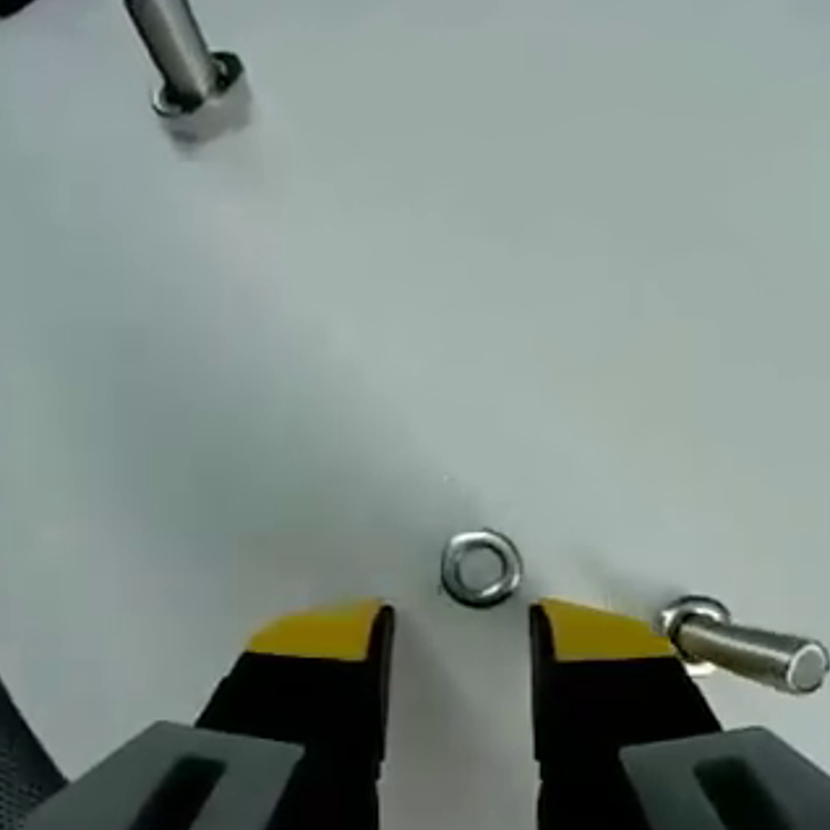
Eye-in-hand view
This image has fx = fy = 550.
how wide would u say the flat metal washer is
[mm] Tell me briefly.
Around 20 mm across.
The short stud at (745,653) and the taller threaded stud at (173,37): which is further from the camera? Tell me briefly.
Probably the taller threaded stud.
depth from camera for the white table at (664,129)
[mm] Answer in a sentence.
That's 171 mm.
